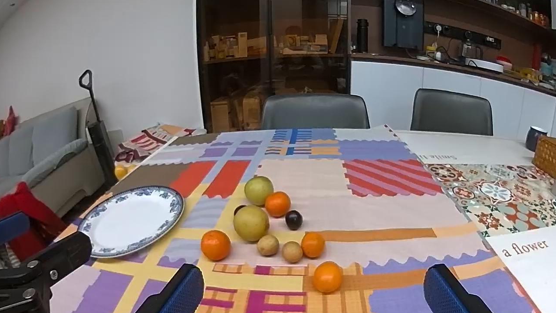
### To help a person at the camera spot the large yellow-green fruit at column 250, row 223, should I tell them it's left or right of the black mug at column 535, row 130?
Left.

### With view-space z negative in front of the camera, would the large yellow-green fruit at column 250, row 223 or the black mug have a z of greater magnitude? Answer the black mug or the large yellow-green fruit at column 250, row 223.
The black mug.

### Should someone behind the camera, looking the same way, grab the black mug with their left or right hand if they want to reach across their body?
Left.

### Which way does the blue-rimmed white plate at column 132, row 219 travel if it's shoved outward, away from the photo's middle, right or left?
Left.

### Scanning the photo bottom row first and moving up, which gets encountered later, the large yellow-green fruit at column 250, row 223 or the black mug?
The black mug.

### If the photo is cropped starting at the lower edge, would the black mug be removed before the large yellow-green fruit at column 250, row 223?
No.

